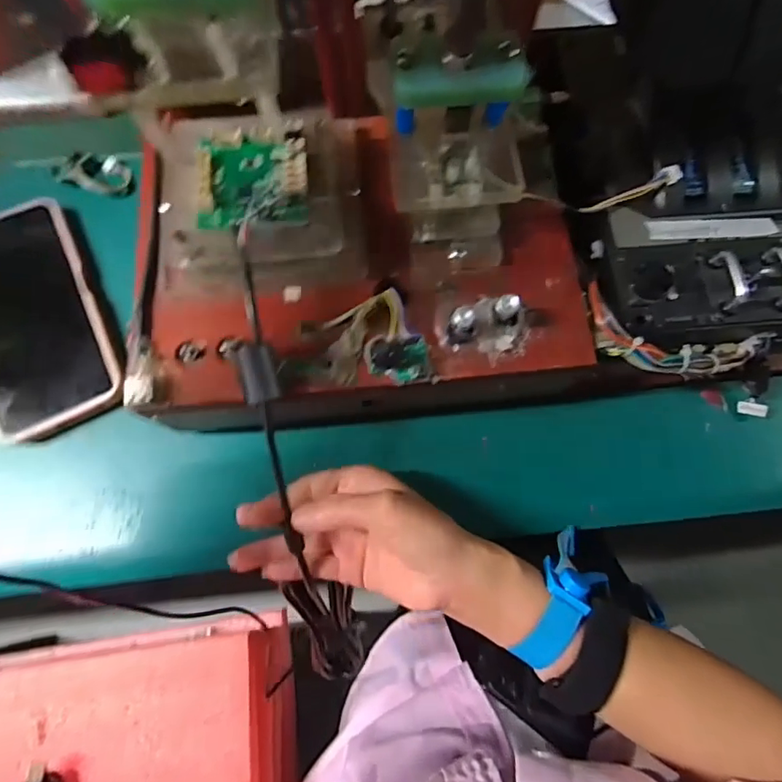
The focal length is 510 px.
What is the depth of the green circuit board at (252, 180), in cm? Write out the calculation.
Opposite edges: (198, 180), (309, 180)
Real size ≈ 5.9 cm
Size in pixels = 309 - 198 = 111 px
Depth = focal length · real size / size in pixels = 510 · 5.9 / 111 = 27.1 cm
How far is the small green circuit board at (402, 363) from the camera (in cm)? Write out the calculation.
Opposite edges: (365, 359), (429, 359)
Real size ≈ 3.4 cm
Size in pixels = 429 - 365 = 64 px
Depth = focal length · real size / size in pixels = 510 · 3.4 / 64 = 27.1 cm
